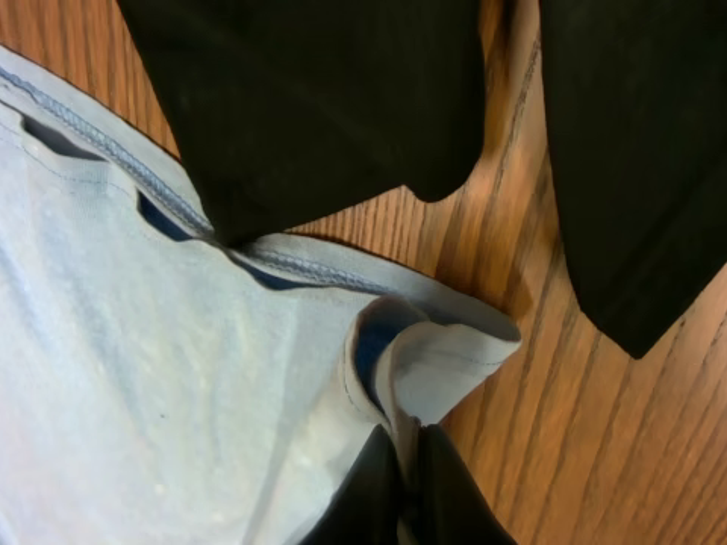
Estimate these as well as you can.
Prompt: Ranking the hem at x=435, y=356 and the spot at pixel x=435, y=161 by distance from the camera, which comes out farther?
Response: hem at x=435, y=356

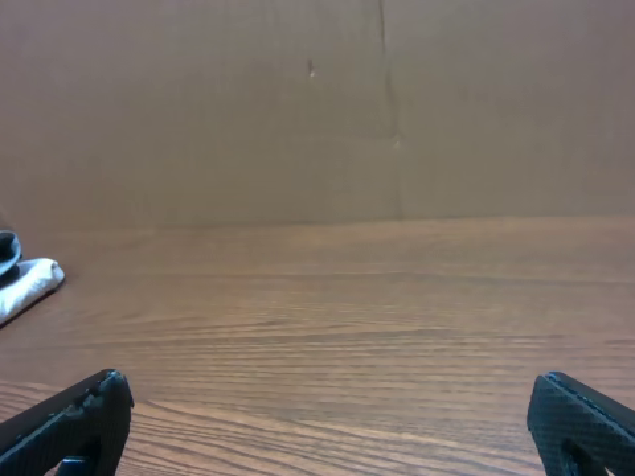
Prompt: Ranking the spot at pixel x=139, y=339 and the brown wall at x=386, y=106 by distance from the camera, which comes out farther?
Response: brown wall at x=386, y=106

